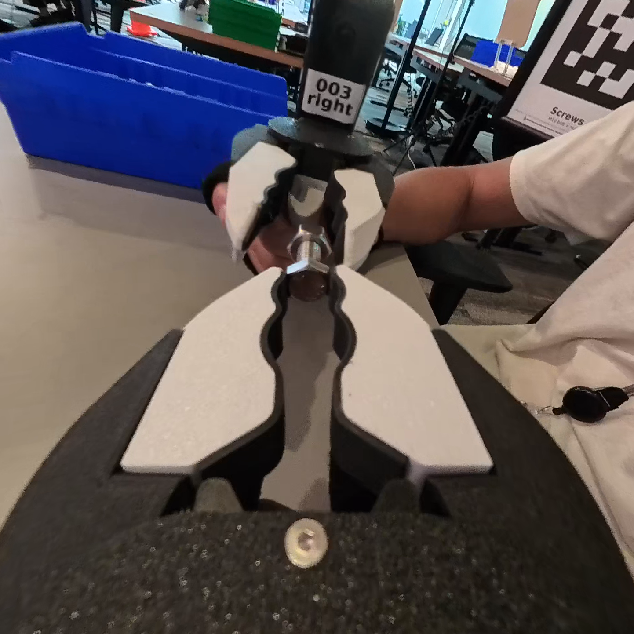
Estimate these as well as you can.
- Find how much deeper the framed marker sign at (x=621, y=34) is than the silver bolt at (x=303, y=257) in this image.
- 0.411 m
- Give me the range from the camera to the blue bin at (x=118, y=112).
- 0.338 m
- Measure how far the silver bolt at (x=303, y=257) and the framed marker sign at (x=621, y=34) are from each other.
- 0.770 m
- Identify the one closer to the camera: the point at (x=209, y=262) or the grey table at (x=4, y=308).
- the grey table at (x=4, y=308)
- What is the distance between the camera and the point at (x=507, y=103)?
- 0.683 m
